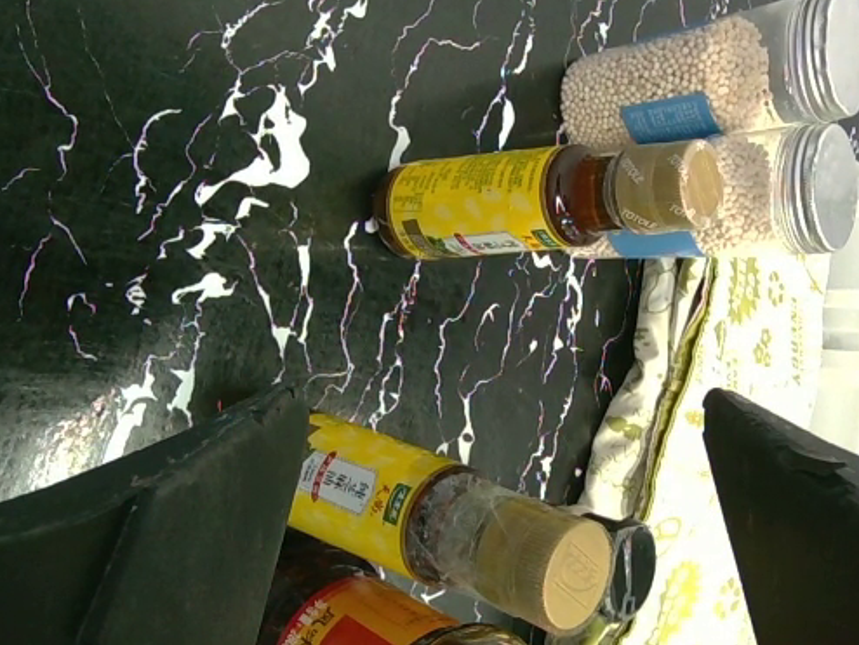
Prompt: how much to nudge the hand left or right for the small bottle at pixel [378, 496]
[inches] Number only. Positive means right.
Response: -1.6

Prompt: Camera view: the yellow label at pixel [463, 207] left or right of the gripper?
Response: left

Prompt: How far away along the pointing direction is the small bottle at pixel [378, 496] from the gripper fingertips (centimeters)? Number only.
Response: 0.8

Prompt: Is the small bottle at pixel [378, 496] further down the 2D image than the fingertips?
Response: yes

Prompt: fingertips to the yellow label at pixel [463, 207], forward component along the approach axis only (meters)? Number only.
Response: 0.116

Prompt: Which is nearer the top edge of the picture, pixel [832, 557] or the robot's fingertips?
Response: the robot's fingertips

